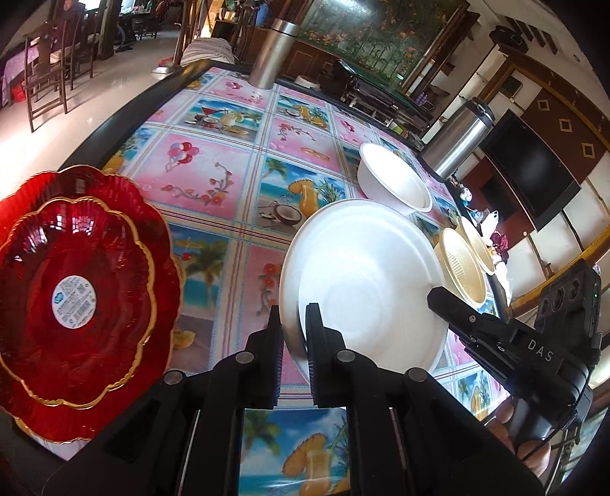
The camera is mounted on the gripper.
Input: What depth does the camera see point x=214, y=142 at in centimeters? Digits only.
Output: 28.5
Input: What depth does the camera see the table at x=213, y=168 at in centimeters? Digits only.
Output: 25.9
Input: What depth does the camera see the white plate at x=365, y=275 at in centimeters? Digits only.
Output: 16.7
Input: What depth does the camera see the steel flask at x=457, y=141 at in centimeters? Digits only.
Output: 50.9
